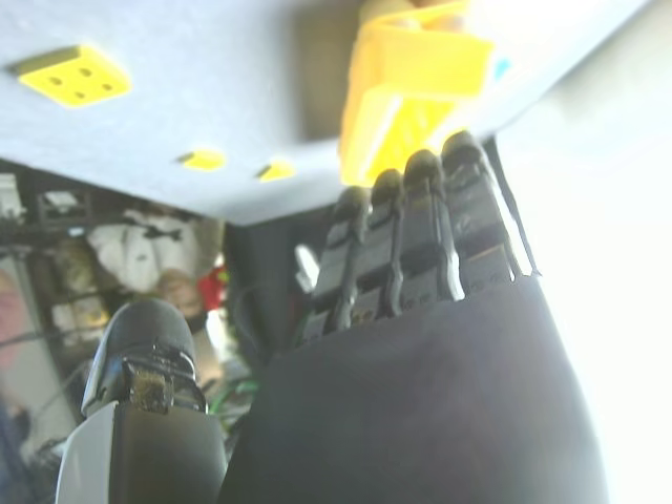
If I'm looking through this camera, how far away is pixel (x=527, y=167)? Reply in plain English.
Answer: The range from the camera to pixel (x=527, y=167) is 53.2 centimetres.
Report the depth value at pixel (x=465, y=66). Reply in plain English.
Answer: The camera's distance to pixel (x=465, y=66) comes out to 20.7 centimetres.
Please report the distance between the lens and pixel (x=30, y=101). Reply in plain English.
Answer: Looking through the camera, pixel (x=30, y=101) is about 20.3 centimetres away.
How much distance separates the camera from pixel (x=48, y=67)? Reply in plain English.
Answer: The range from the camera to pixel (x=48, y=67) is 17.5 centimetres.
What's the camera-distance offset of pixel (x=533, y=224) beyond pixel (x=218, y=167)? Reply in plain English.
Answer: Seen from the camera, pixel (x=533, y=224) lies further off than pixel (x=218, y=167) by about 17.4 centimetres.
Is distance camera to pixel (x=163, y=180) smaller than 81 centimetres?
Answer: Yes
